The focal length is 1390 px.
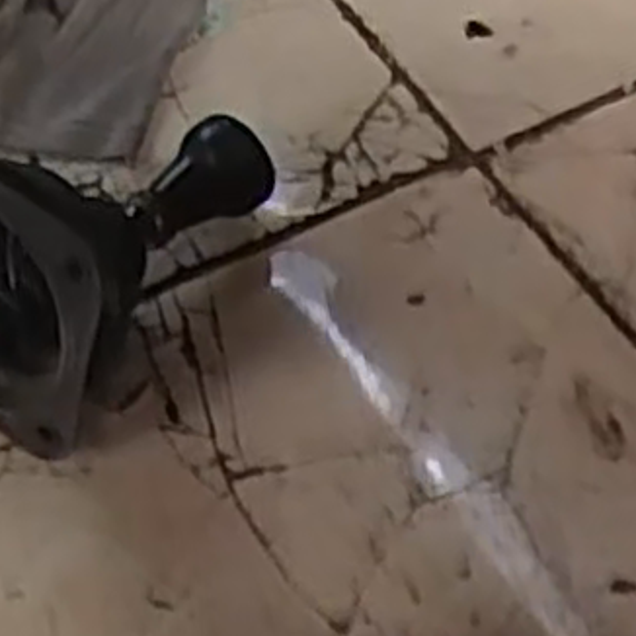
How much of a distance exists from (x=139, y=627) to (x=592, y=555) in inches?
6.63

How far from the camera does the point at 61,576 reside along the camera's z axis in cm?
50.8

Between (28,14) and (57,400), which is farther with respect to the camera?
(28,14)

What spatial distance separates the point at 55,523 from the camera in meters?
0.52

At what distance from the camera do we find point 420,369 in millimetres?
571

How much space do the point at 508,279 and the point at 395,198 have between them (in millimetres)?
62

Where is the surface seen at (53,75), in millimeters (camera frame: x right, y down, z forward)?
(-123, -113, 635)

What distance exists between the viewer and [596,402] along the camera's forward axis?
57.0cm

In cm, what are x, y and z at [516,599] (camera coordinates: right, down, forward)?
(7.0, 10.2, 52.1)

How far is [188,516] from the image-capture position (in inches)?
20.74

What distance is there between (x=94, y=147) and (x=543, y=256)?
20.0 cm

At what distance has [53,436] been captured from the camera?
519mm

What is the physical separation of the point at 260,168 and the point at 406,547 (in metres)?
0.16

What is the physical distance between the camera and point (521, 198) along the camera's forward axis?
0.63 meters

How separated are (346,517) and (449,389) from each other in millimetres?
71

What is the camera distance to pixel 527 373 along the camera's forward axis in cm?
57.3

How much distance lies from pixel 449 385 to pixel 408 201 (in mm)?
95

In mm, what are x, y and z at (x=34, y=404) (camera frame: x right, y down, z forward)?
(-107, 33, 521)

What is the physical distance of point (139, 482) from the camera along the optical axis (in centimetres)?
53.2
